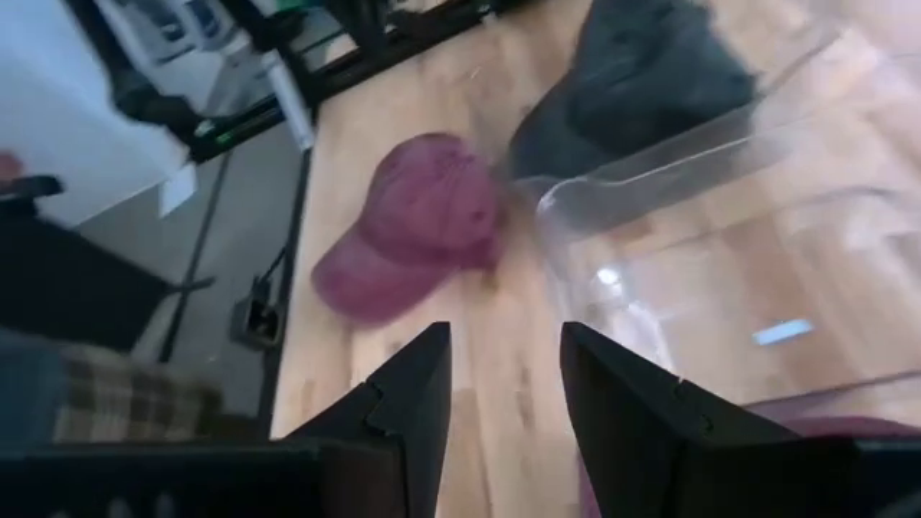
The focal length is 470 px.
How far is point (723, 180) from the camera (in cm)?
39.8
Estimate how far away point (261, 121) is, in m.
0.84
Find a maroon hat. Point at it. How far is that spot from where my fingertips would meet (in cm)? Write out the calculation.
Where the fingertips would meet: at (513, 339), depth: about 10.9 cm
Maroon hat: at (423, 235), depth: about 43.0 cm
Forward = object depth - fingertip depth = 43.0 - 10.9 = 32.1 cm
Right of the fingertips: about -5.2 cm
Down from the fingertips: about -4.2 cm
Distance = sqrt(forward^2 + right^2 + down^2) = sqrt(32.1^2 + (-5.2)^2 + (-4.2)^2) = 32.8 cm
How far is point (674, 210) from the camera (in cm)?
40.6
